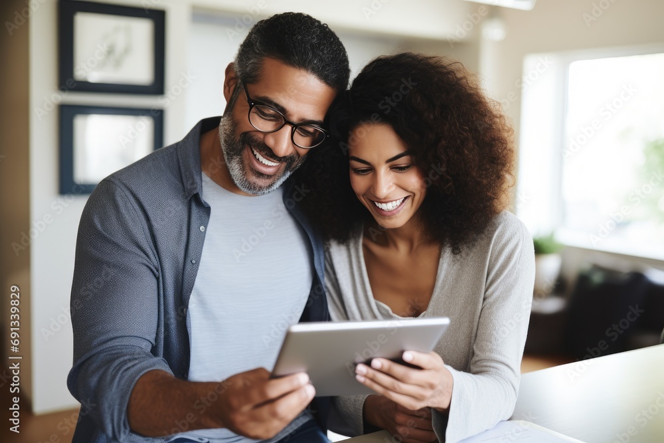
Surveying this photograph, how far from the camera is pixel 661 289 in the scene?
163 inches

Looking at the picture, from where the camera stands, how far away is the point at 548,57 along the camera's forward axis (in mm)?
5406

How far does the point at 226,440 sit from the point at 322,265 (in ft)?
1.86

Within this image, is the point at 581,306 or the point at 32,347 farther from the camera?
the point at 581,306

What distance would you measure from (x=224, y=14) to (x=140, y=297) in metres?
3.17

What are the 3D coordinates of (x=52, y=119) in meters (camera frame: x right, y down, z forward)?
(-1.63, -0.59, 3.67)

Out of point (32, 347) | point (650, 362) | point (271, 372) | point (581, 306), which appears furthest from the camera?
point (581, 306)

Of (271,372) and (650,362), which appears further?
(650,362)

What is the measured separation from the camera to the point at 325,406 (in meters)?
1.84

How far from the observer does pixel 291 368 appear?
1.14m

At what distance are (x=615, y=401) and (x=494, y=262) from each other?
20.9 inches

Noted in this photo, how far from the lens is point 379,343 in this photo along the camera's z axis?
1198 mm

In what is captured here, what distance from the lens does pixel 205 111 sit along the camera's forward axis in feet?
15.3

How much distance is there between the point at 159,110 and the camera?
394cm

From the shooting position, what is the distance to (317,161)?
1.92 m

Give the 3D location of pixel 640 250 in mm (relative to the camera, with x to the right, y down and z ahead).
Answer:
(2423, 230, 4922)

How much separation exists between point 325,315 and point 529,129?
13.9ft

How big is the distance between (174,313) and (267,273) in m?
0.30

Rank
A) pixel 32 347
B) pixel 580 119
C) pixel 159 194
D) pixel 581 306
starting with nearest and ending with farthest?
1. pixel 159 194
2. pixel 32 347
3. pixel 581 306
4. pixel 580 119

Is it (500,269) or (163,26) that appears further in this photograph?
(163,26)

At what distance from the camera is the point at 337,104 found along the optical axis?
177cm

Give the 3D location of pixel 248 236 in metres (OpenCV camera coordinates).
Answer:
(-0.24, 0.04, 1.80)

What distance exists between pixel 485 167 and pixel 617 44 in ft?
12.0
